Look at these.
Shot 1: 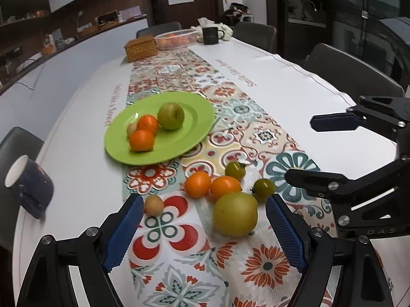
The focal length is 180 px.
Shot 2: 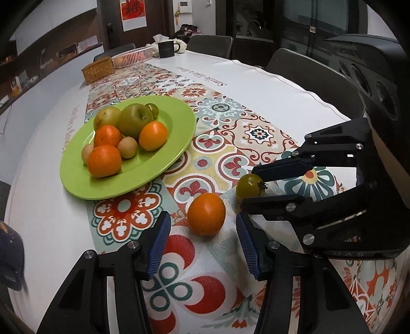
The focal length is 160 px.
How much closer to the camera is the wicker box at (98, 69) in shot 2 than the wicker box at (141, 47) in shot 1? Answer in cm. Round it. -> 26cm
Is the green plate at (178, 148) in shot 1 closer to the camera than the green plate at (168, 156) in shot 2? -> no
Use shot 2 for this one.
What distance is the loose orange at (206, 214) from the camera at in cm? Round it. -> 12cm
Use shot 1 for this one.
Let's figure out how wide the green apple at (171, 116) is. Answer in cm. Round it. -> 5cm
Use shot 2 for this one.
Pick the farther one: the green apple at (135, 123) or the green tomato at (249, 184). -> the green apple
